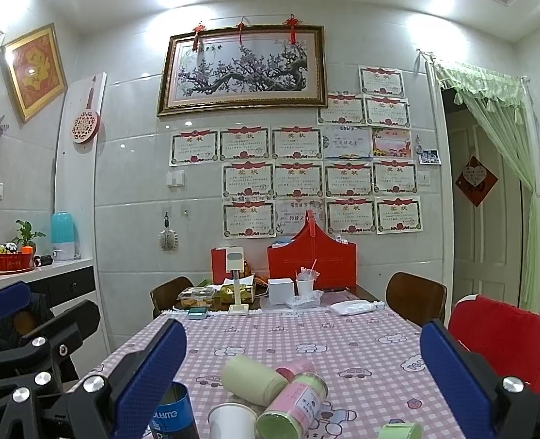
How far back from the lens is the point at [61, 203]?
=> approx. 1.583 metres
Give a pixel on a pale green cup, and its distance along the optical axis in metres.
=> [253, 379], 0.451 metres
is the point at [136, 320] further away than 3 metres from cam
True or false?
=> false
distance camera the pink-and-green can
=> approx. 0.354 metres
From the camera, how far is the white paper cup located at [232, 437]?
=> approx. 0.302 metres
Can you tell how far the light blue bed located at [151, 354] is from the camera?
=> can't see any light blue bed
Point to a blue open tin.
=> [175, 425]
